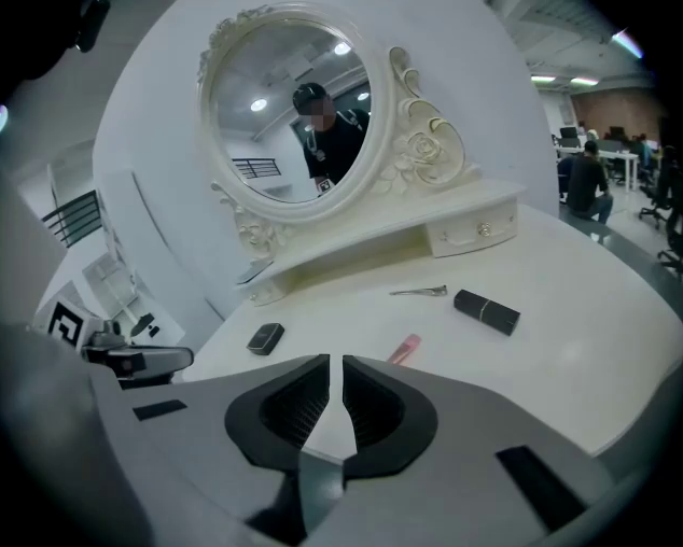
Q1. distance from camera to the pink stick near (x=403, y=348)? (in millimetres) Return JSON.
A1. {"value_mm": 169}

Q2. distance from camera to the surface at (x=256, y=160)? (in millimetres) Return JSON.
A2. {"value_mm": 4549}

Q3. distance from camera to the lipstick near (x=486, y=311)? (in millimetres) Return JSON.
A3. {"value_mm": 134}

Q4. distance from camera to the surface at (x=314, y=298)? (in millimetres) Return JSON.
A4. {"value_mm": 366}

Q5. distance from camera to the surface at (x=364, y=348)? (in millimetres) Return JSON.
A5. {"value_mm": 194}

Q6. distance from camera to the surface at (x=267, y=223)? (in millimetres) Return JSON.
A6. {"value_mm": 449}

